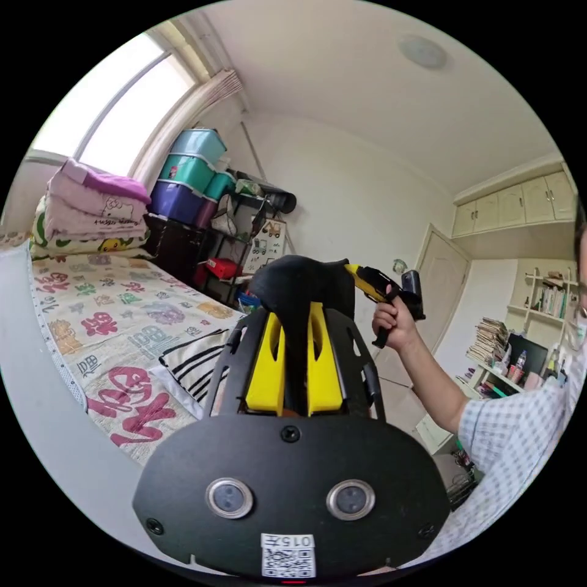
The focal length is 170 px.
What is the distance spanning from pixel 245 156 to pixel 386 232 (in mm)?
2472

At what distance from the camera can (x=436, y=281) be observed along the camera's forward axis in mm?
2220

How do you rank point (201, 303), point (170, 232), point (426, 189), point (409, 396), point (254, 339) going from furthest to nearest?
point (409, 396) → point (426, 189) → point (170, 232) → point (201, 303) → point (254, 339)

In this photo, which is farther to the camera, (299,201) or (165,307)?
(299,201)

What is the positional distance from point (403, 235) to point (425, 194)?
91.2cm

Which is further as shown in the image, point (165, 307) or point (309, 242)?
point (309, 242)

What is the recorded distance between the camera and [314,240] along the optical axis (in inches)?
89.47

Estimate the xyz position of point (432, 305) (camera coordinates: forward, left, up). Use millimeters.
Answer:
(2293, -2286, -102)

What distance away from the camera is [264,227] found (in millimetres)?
2048

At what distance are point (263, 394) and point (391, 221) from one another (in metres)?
2.78

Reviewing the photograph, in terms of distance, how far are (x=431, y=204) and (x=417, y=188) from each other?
354 millimetres

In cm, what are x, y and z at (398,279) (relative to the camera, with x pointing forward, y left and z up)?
(224.2, -152.7, 29.5)

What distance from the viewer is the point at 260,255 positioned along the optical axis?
6.999 feet

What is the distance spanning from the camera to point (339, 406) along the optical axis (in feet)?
0.20

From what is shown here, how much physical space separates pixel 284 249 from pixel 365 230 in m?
1.19

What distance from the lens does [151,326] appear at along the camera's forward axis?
58.0 cm

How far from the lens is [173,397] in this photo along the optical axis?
37.2 centimetres

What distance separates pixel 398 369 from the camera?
8.349ft

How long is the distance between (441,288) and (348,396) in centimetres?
326.6

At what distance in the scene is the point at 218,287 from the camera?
206.2cm

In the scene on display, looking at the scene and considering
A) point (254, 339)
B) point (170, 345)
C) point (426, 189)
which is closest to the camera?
point (254, 339)

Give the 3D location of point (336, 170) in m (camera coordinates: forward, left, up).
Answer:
(2.058, -0.618, 1.879)

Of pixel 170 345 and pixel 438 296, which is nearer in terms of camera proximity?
pixel 170 345
